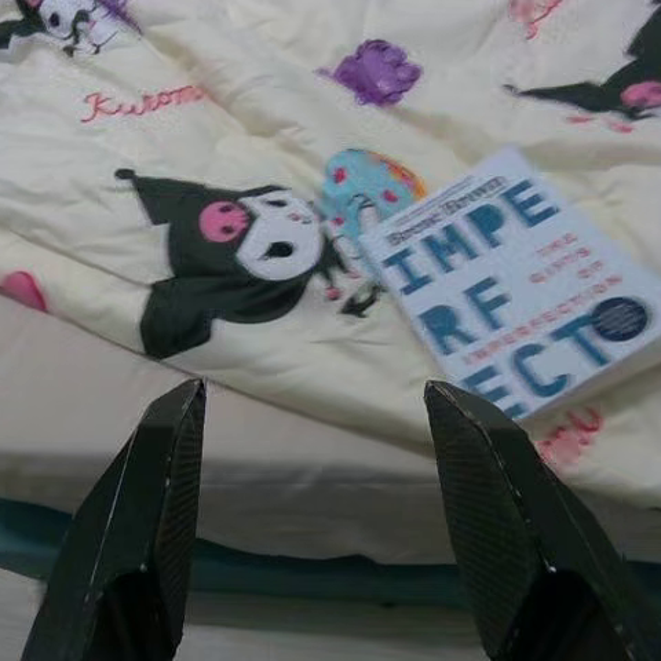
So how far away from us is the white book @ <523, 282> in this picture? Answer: about 39.3 centimetres
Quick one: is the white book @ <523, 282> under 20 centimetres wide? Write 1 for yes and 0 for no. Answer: 1
